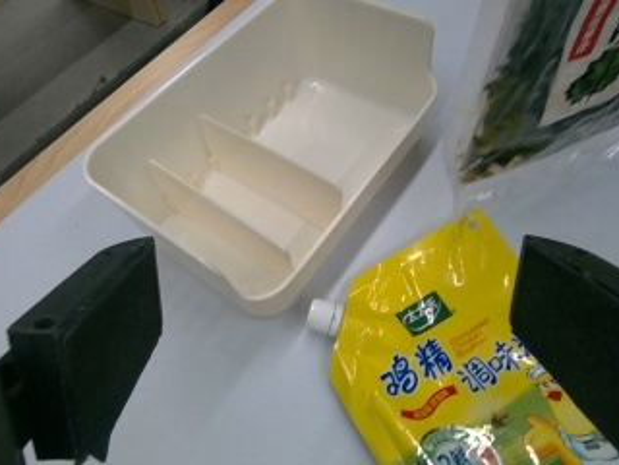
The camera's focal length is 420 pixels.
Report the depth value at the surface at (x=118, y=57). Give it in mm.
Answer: 1449 mm
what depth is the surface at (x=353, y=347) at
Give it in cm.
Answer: 25.6 cm
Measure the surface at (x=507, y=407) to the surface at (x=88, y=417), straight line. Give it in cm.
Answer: 22.9 cm
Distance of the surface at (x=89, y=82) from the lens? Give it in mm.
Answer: 1388 mm
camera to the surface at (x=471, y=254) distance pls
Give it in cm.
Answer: 28.6 cm
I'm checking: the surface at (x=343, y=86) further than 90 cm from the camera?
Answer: no
